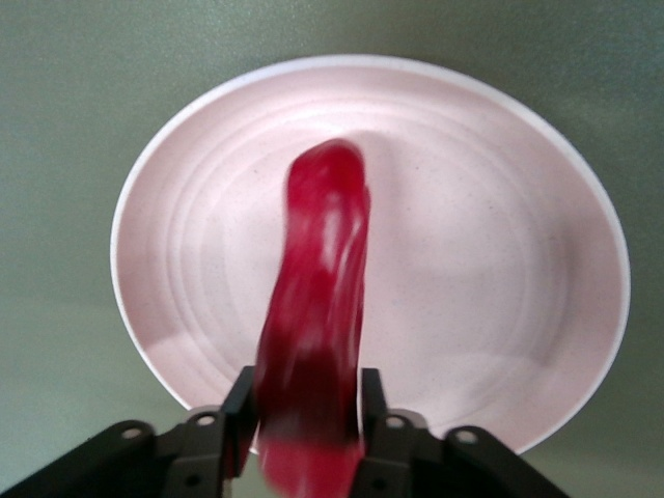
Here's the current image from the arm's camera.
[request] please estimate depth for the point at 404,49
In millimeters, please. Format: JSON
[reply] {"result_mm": 133}
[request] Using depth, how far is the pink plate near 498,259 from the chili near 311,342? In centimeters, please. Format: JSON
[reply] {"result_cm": 8.5}
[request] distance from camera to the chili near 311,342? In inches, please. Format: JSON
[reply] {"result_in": 4.7}
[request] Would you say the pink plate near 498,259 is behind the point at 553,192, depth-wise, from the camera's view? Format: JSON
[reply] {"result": true}
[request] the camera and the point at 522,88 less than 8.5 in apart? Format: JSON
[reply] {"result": true}
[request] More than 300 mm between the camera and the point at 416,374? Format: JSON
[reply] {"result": false}
